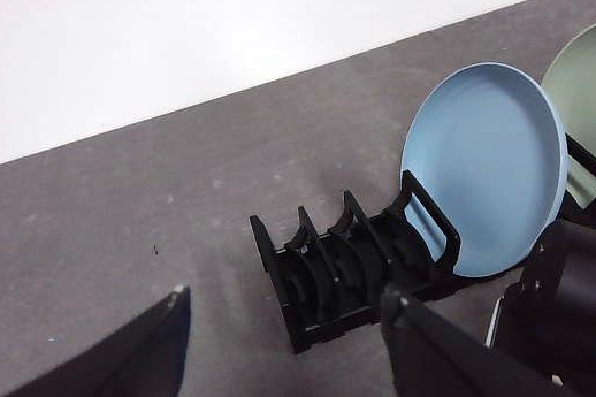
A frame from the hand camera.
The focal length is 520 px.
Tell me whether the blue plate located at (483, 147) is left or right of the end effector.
right
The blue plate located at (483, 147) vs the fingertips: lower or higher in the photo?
higher
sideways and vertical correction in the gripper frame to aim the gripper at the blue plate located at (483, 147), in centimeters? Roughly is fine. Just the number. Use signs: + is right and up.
(19, -6)
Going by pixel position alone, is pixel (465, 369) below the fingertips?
yes
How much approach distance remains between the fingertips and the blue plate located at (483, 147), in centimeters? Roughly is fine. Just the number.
39
